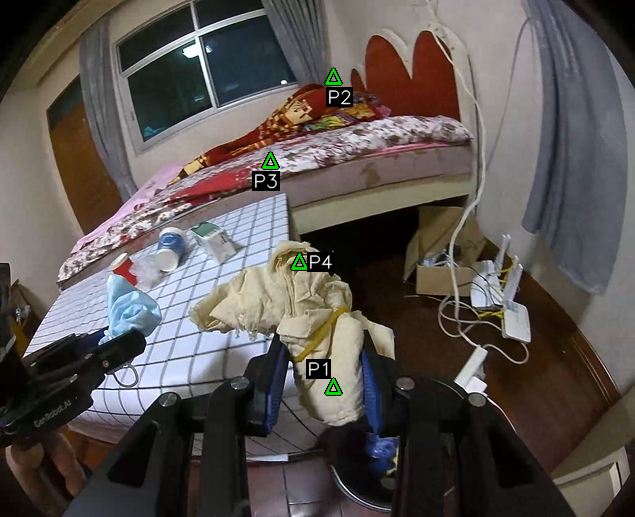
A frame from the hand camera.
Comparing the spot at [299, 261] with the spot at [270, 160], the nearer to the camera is the spot at [299, 261].
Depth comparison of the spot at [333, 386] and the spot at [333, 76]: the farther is the spot at [333, 76].
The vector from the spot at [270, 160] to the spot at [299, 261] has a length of 26.9 inches.
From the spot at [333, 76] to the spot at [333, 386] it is 90.0 inches.
